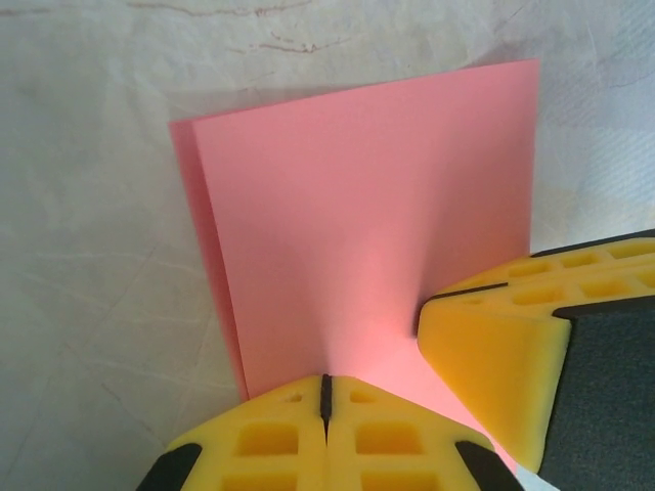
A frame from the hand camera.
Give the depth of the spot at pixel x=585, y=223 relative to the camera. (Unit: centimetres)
14.2 centimetres
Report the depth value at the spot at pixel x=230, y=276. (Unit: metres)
0.064 metres
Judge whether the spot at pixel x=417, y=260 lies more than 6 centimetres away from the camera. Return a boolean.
true
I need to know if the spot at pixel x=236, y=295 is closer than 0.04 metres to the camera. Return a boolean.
false
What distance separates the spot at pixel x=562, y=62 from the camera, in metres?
0.102 metres
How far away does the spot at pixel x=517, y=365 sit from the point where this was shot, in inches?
3.0 inches
